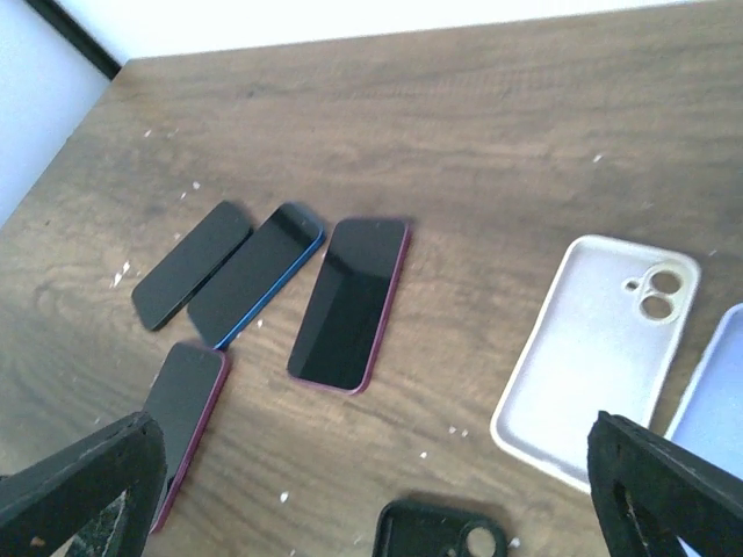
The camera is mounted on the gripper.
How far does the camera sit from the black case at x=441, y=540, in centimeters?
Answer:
26.3 centimeters from the camera.
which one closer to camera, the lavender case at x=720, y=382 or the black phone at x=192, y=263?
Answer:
The lavender case, I think.
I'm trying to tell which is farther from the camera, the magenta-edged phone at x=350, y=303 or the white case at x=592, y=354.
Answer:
The magenta-edged phone is further.
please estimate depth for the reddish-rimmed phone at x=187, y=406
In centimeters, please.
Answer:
Estimated at 38.2 centimeters.
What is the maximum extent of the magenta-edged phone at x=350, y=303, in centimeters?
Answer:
14.5 centimeters.
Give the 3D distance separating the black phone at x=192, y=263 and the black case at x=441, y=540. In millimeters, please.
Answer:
Somewhere around 340 millimeters.
